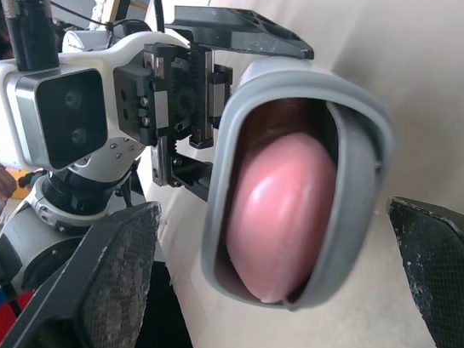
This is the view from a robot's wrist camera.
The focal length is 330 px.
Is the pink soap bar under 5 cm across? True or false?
True.
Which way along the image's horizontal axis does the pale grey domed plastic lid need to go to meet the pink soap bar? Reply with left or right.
Left.
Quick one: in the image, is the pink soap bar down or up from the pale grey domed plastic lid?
Down.
